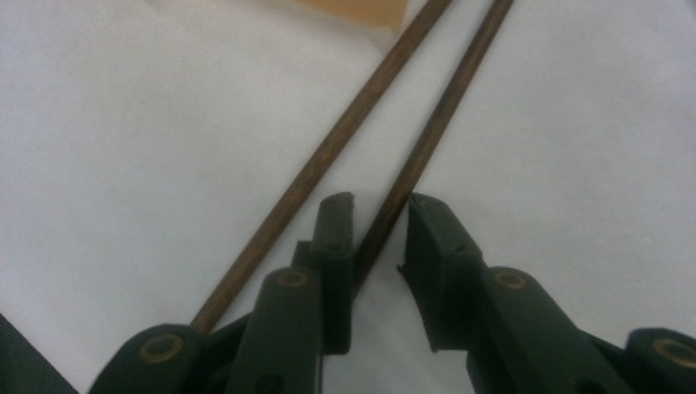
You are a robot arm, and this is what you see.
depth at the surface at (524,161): 109 mm.
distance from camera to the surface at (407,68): 106 mm.
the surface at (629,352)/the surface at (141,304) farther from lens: The surface at (141,304).
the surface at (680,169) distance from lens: 108 mm.
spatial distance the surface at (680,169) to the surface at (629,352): 85 mm.
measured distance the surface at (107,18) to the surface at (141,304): 88 mm.
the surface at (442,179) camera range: 109 mm.
